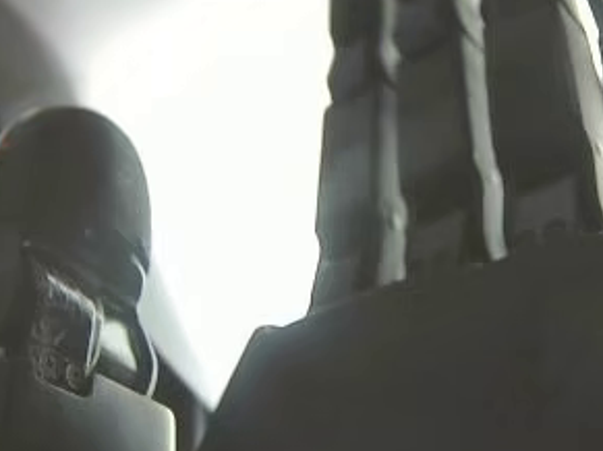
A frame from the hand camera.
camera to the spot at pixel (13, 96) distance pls 51.3 centimetres
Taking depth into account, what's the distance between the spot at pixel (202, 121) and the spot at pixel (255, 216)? 6.6 centimetres
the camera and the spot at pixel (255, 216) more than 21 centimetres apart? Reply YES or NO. YES
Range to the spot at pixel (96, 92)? 41.8 centimetres
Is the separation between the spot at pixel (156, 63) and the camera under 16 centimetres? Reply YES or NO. NO
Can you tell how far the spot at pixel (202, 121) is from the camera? 40.4 centimetres
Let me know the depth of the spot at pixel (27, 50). 45.0 centimetres
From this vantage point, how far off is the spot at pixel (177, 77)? 39.5 centimetres
